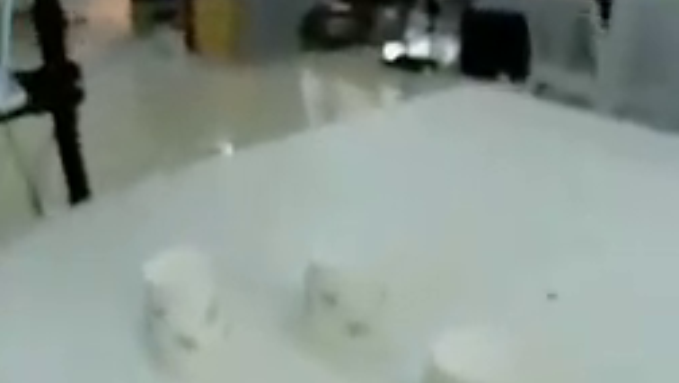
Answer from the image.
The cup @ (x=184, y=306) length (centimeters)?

Approximately 8.2 centimetres

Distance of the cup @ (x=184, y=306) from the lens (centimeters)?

Approximately 36.0 centimetres

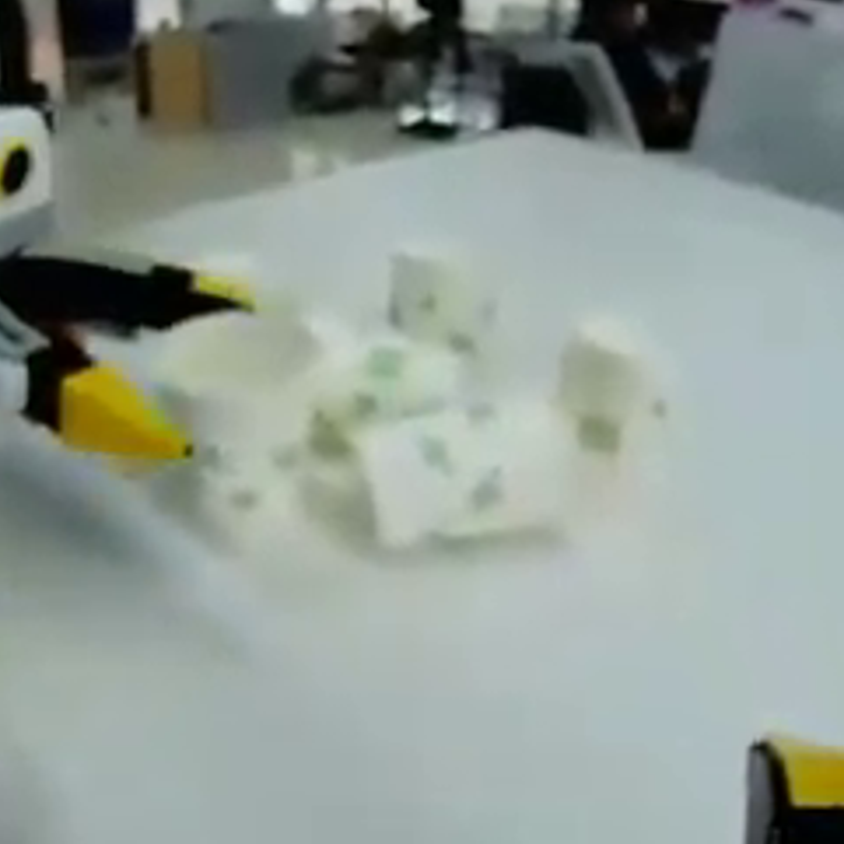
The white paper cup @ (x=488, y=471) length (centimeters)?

Approximately 8.6 centimetres

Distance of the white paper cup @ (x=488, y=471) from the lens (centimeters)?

Approximately 28.7 centimetres

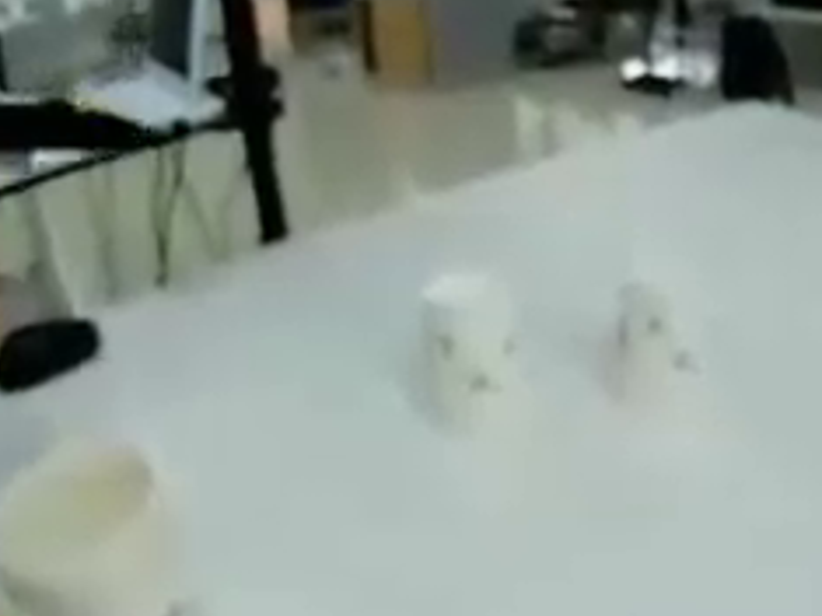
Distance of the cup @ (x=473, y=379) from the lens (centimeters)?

Approximately 40.7 centimetres

